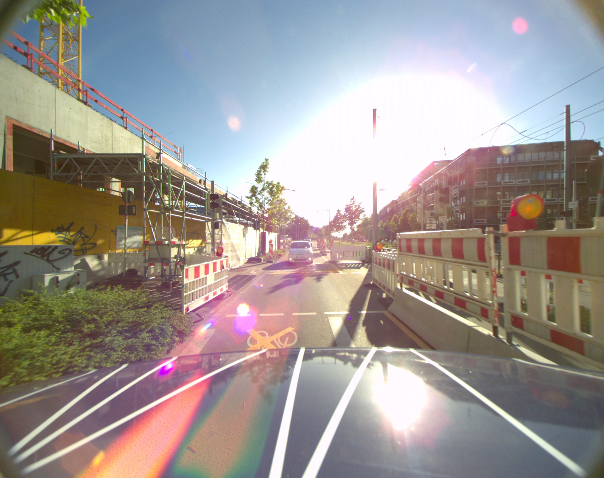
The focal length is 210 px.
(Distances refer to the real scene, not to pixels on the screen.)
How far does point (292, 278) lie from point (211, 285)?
173 inches

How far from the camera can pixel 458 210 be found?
161ft

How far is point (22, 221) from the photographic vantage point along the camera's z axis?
5.02 meters

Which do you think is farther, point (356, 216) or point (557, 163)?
point (557, 163)

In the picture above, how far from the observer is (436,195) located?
275 inches

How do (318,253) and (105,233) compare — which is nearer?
(105,233)

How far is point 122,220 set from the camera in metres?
7.73

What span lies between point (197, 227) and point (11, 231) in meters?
8.42

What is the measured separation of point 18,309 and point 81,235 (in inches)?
160

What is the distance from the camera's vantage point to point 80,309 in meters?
3.27

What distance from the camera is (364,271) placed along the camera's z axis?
10.5 metres

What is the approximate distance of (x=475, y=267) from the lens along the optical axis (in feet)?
7.46

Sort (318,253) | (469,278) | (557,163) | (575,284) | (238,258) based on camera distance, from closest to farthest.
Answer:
(575,284), (469,278), (238,258), (318,253), (557,163)

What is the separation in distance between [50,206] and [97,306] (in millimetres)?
4089

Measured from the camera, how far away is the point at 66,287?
369 cm

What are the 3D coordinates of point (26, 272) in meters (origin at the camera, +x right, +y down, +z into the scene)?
(-4.37, 0.48, 3.35)

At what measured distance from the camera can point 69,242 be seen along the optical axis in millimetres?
6005

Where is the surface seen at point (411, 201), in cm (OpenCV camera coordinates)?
(3958, -1457, 7718)

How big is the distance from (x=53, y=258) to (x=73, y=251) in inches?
130

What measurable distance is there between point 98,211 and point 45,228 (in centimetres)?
145

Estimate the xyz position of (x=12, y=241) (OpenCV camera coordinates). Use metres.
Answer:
(-6.64, 0.01, 4.84)

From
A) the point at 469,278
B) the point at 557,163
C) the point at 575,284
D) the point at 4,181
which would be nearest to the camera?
the point at 575,284

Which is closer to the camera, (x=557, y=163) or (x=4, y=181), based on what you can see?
(x=4, y=181)
